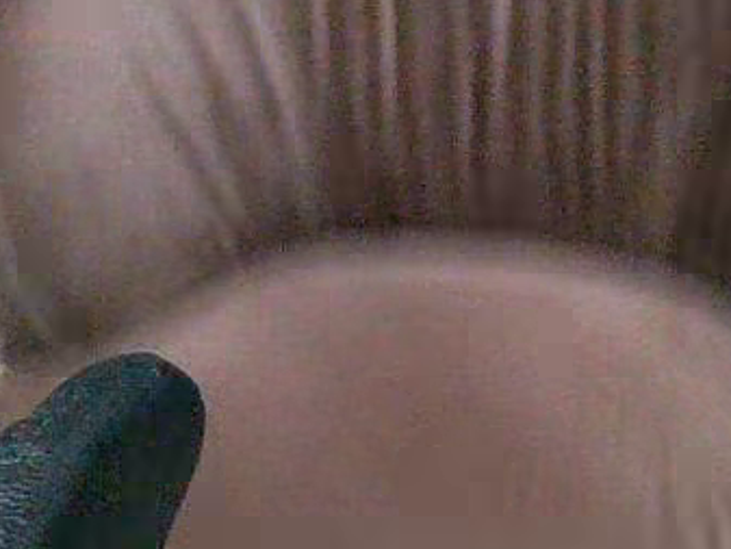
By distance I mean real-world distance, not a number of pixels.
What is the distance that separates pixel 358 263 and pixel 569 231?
0.647 ft

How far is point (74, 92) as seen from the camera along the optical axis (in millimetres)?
699

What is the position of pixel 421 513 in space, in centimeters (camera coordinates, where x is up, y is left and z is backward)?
(-15.2, -3.6, -55.1)

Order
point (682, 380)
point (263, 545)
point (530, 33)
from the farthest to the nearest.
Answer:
point (530, 33), point (682, 380), point (263, 545)

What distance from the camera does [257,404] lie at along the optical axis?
25.67 inches

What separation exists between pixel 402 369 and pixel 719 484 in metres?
0.241

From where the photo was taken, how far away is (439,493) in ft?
1.845

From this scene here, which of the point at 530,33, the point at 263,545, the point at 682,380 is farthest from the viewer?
the point at 530,33

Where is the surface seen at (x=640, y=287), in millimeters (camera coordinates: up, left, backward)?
(-12, -246, -781)

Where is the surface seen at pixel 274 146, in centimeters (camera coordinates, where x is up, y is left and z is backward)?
(11.3, 8.0, -80.6)

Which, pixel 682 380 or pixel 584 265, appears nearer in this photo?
pixel 682 380

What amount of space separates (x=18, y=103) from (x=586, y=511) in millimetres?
501

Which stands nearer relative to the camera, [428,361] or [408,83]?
[428,361]

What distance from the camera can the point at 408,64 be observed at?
0.787 meters

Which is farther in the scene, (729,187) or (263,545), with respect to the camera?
(729,187)

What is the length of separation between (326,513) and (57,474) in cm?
50.5

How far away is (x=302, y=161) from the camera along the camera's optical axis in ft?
2.685

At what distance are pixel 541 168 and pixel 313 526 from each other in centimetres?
39.7

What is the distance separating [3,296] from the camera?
0.697 m

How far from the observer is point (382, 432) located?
0.610 m

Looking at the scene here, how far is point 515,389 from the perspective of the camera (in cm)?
64.3

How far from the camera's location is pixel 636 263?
0.802m
